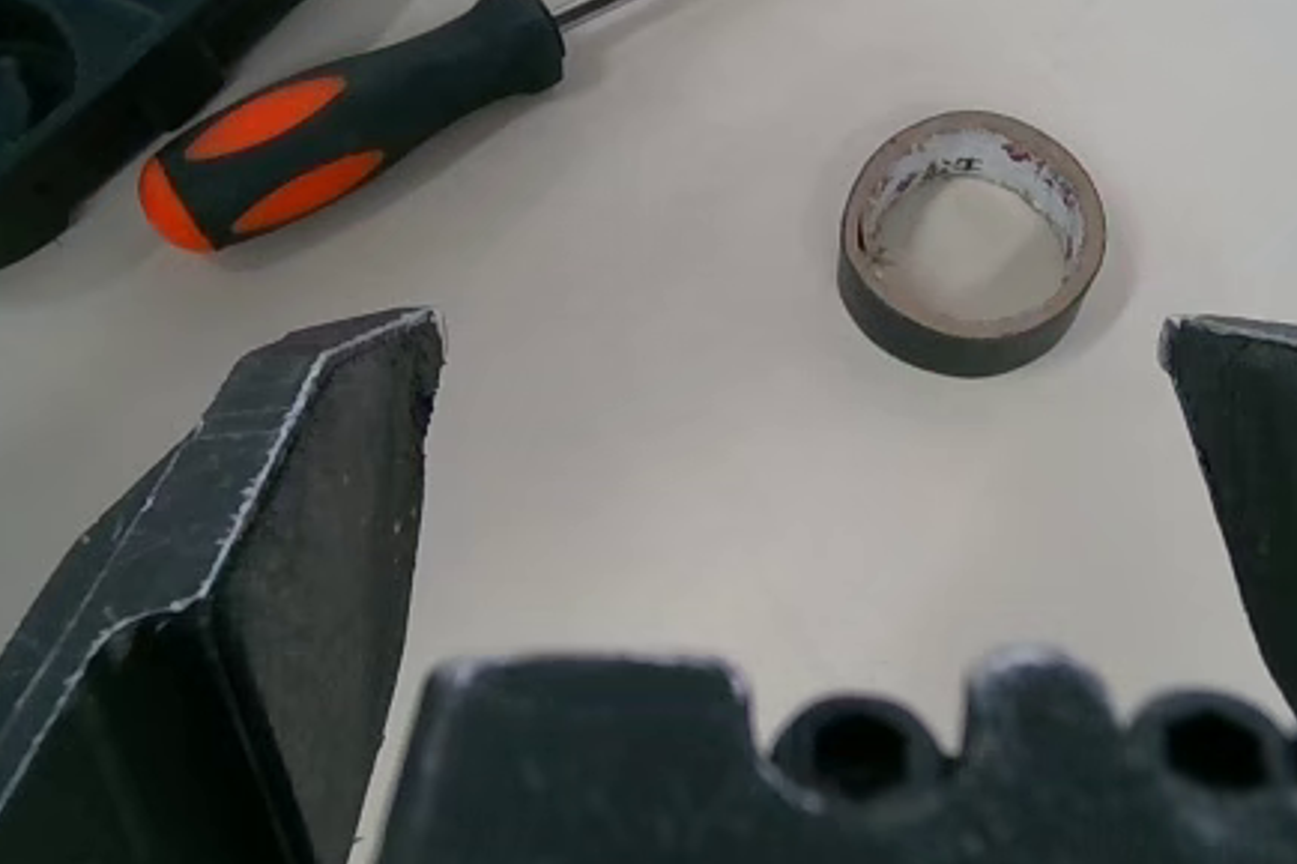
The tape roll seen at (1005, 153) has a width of 5 centimeters.
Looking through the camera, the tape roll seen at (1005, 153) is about 25 centimeters away.
